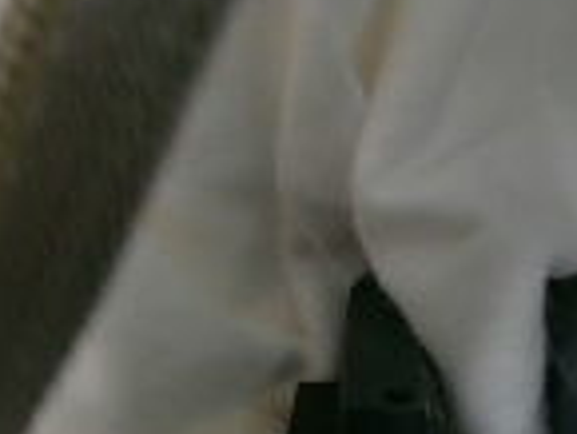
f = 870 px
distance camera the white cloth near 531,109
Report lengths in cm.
9.5 centimetres or so.
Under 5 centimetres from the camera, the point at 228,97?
No
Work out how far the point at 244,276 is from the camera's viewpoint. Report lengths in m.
Estimated at 0.105 metres.
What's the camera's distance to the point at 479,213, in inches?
Roughly 3.5 inches from the viewpoint.
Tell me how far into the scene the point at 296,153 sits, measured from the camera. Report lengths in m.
About 0.098 metres.
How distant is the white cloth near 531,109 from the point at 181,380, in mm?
Best guess: 50 millimetres.
